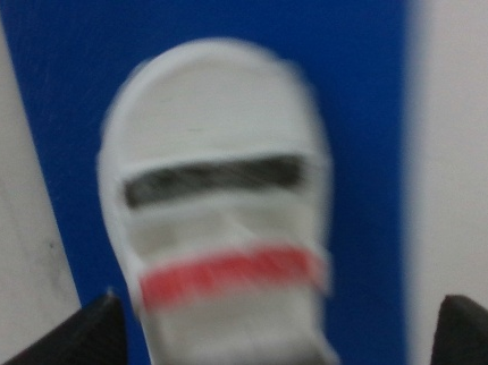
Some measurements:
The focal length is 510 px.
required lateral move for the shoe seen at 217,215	Left
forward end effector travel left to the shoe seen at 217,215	26 mm
